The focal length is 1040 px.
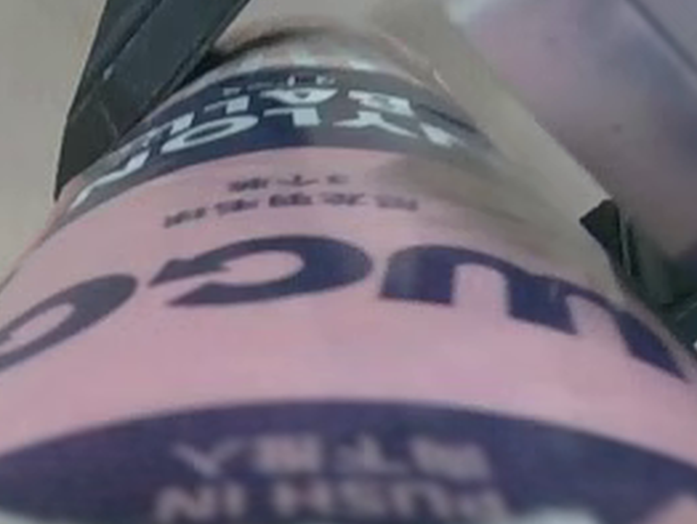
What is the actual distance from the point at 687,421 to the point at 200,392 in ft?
0.081

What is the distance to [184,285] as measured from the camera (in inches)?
2.48

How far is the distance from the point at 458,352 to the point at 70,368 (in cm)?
2.1

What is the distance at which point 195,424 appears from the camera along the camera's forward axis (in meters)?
0.048

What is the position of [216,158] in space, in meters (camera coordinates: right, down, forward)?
(-0.011, -0.009, 0.087)

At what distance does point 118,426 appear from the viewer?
49 millimetres

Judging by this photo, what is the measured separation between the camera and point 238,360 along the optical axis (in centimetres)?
5.3

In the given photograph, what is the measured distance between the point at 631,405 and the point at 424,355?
1.0 cm

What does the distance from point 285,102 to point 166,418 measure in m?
0.057

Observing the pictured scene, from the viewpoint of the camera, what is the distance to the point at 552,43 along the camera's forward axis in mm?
72

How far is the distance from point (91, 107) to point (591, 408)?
0.089m

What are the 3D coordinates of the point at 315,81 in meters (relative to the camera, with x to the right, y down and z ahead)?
(-0.004, -0.018, 0.110)

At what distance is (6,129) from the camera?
0.168 m

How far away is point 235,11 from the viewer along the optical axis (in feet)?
0.384

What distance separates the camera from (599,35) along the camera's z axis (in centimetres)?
6.9

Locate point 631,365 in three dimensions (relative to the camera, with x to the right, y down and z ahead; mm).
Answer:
(15, 6, 58)

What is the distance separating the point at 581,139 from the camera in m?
0.076
